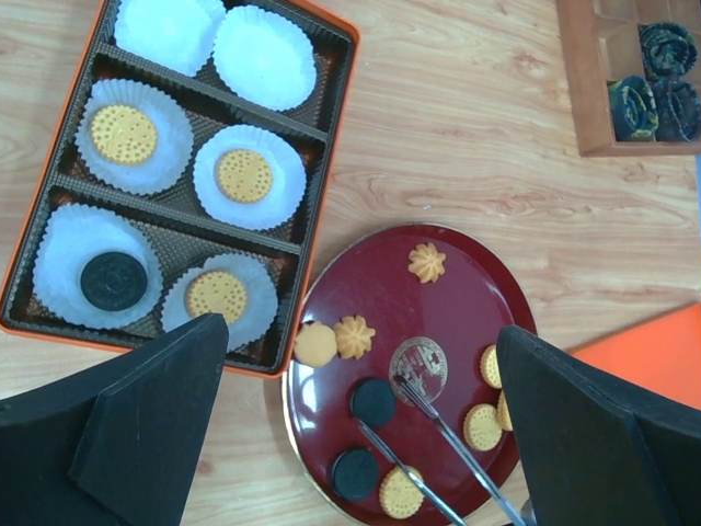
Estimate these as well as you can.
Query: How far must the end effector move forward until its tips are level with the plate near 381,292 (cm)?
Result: 20.5 centimeters
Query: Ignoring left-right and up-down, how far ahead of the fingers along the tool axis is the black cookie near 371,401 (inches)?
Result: 4.4 inches
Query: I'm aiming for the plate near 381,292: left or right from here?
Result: right
